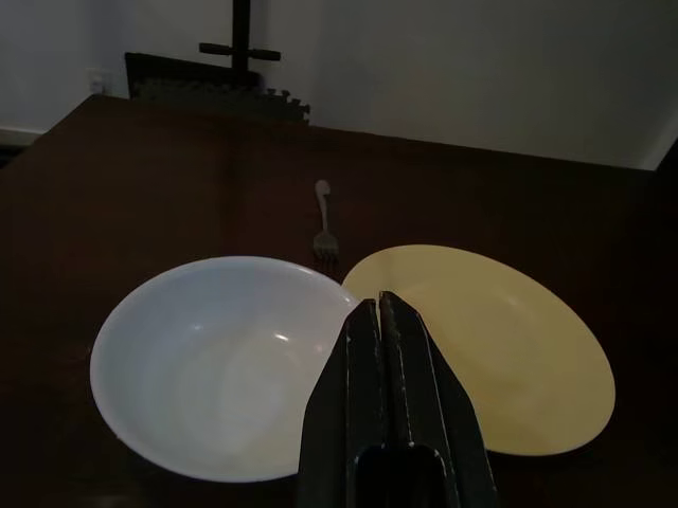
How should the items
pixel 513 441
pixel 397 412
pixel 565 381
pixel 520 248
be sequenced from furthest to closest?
1. pixel 520 248
2. pixel 565 381
3. pixel 513 441
4. pixel 397 412

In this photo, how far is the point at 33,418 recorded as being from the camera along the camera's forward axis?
0.724ft

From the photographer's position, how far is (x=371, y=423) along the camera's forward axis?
6.9 centimetres

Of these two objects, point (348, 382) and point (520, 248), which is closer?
point (348, 382)

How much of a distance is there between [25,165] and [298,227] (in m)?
0.268

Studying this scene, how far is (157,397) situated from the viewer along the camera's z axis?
8.77 inches

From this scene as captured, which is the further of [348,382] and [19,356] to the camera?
[19,356]

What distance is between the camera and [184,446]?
21.0cm

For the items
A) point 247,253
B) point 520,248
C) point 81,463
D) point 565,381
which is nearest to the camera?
point 81,463

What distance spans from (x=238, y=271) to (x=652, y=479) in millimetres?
276

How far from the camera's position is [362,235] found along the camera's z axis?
425 millimetres

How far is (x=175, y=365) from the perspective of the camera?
0.241 m

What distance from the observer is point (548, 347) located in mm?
335

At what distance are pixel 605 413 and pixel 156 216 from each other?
1.250 feet

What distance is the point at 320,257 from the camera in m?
0.381

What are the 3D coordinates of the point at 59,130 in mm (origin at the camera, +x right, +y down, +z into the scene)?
(-318, -138, 486)

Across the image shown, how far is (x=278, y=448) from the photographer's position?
22.3 centimetres

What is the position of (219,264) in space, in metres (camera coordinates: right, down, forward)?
(-0.077, 0.006, 0.269)

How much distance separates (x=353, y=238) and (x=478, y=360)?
0.537 feet

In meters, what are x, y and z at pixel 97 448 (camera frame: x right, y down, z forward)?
(-0.122, 0.097, 0.215)

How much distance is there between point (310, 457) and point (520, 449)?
22.6 centimetres

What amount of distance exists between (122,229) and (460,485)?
368 millimetres
